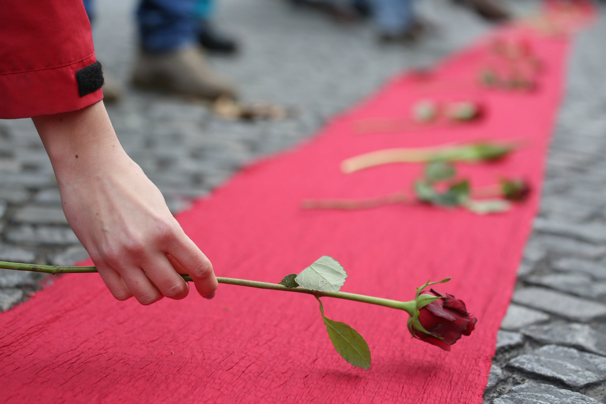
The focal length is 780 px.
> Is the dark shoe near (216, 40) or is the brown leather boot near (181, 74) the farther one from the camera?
The dark shoe.
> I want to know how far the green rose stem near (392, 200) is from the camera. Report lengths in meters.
Roughly 1.22m.
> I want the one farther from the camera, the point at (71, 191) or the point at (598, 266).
The point at (598, 266).
